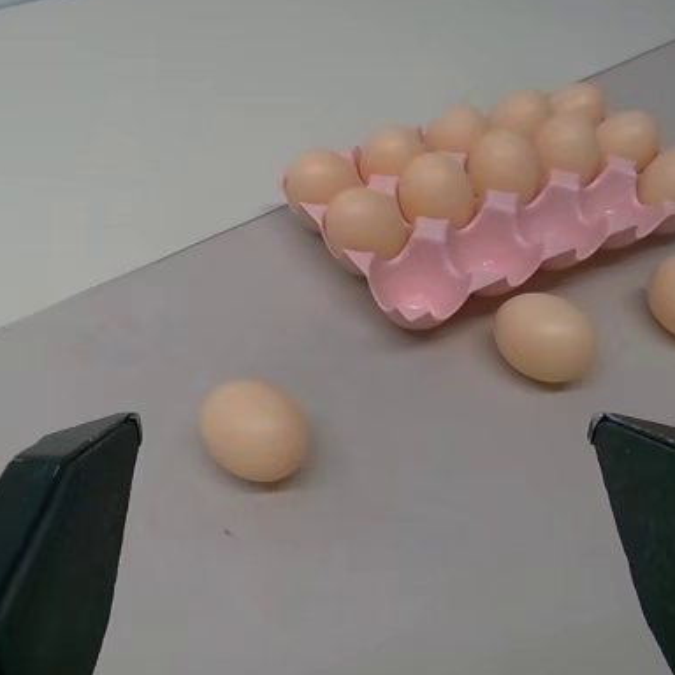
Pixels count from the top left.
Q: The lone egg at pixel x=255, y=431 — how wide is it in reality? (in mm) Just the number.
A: 43
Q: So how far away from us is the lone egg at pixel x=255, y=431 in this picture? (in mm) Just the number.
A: 265
